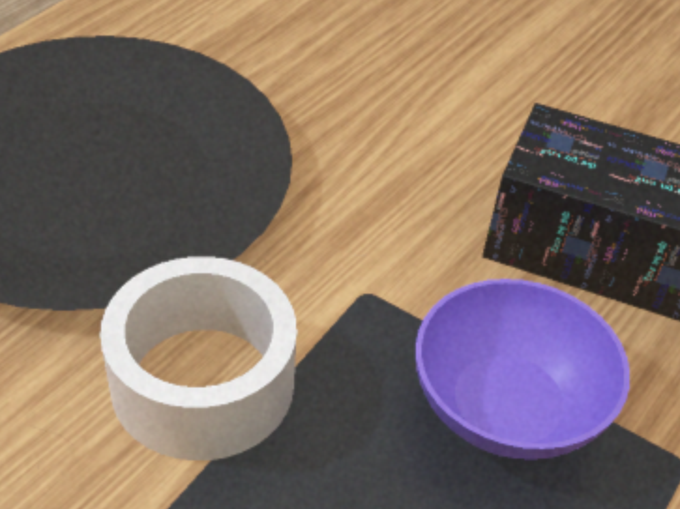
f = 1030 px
I want to know how far the plate at column 81, row 169 is from the spot at column 85, row 307.
(A) 5 inches (B) 8 inches (C) 3 inches
Answer: A
How far off is the bowl at column 521, row 367 from whoever took this picture?
(A) 43 inches (B) 23 inches
Answer: B
Where along the depth axis is the plate at column 81, row 169, counting from the camera?
(A) 7 inches (B) 11 inches (C) 17 inches (D) 26 inches
Answer: D
